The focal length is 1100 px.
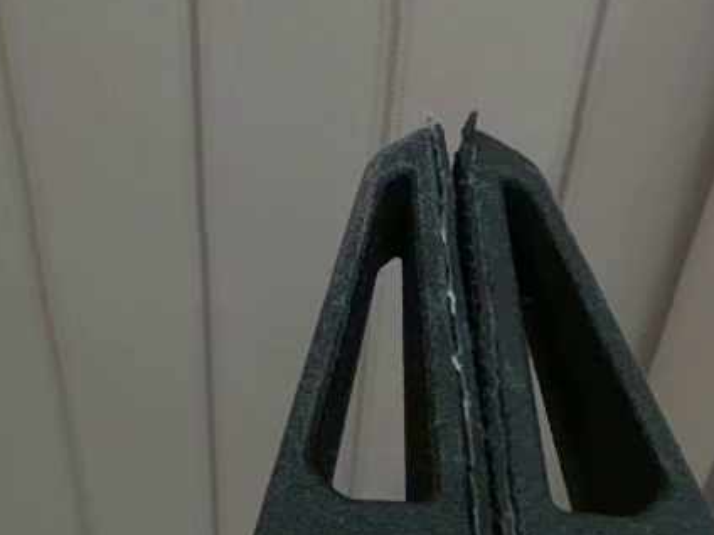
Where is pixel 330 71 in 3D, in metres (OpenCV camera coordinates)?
(-0.015, -0.114, 0.626)

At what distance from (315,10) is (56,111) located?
0.172 meters

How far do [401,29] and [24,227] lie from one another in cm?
28.3

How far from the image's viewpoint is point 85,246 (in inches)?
28.34

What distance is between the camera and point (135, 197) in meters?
0.693

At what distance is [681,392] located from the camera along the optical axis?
2.220 ft

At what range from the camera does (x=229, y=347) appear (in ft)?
2.553

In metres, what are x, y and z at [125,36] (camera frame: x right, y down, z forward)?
(-0.132, -0.132, 0.616)

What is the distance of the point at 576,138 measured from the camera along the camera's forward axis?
652 mm

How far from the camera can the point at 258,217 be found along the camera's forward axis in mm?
700

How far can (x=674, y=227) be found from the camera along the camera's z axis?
0.692m

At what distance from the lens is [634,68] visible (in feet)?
2.027

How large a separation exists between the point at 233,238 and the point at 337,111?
120 mm

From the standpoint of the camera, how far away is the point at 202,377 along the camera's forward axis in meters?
0.800

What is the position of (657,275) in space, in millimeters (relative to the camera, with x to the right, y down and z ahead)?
(197, 4, 721)
